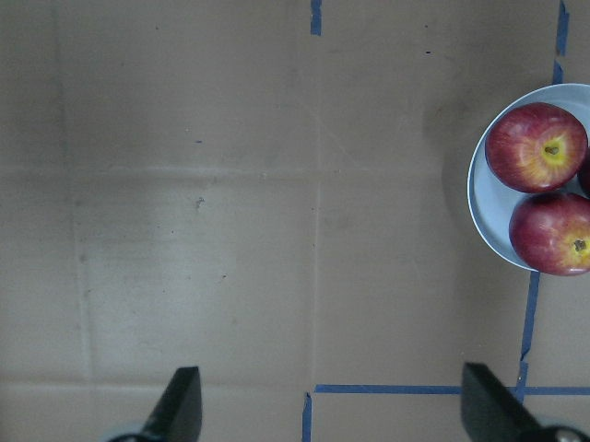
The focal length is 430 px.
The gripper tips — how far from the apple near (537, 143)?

around 29.7 cm

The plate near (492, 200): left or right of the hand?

right

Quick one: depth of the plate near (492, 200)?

around 42.6 cm

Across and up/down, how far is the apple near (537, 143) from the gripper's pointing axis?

right: 18.8 cm, up: 10.5 cm

